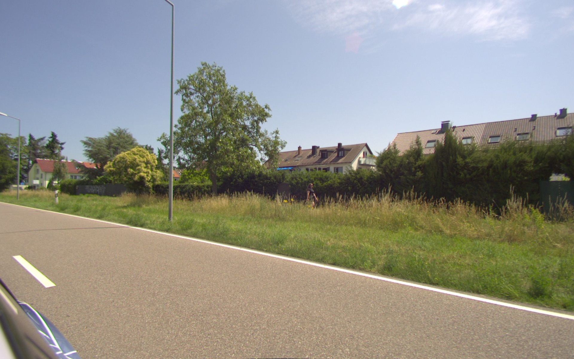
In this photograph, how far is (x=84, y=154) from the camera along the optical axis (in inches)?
1945

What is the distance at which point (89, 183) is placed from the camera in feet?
161

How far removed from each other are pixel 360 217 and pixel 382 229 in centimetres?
114

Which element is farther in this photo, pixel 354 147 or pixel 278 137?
pixel 354 147

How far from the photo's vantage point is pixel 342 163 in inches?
2072

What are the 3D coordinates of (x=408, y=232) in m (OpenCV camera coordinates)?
(3.48, 1.46, 8.26)

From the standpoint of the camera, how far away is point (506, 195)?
1319cm

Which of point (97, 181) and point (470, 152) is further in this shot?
point (97, 181)

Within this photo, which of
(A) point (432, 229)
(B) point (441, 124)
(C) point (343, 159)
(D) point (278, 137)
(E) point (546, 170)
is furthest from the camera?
(C) point (343, 159)

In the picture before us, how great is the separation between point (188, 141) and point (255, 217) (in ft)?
46.6

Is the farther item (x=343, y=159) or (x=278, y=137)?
(x=343, y=159)

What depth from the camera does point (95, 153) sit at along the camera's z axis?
48920mm

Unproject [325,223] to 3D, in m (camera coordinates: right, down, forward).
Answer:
(1.47, 1.52, 10.29)

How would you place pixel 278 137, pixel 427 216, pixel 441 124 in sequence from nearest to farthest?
pixel 427 216 → pixel 278 137 → pixel 441 124

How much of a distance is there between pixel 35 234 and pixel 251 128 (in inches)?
613

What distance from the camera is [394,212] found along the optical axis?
9091mm

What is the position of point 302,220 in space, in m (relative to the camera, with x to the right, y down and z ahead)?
(0.77, 1.56, 11.30)

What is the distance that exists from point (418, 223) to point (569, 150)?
27.6 feet

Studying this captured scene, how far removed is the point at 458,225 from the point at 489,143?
905 cm

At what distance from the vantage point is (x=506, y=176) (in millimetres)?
13119

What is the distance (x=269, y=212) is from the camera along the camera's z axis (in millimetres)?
11946

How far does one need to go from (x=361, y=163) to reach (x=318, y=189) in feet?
115

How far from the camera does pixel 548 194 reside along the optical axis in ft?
40.5
